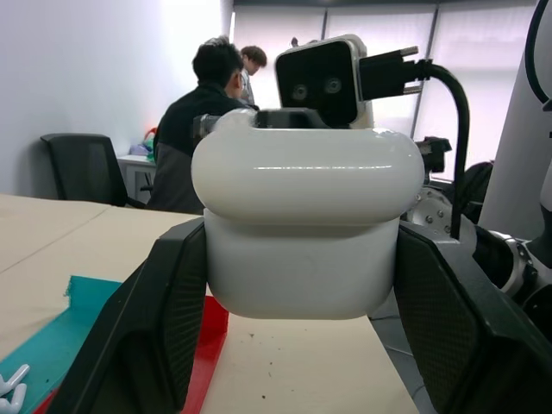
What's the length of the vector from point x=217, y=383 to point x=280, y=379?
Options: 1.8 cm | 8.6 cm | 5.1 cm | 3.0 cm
5.1 cm
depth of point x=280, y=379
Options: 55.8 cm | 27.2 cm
27.2 cm
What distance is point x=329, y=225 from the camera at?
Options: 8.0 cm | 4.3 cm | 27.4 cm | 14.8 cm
8.0 cm
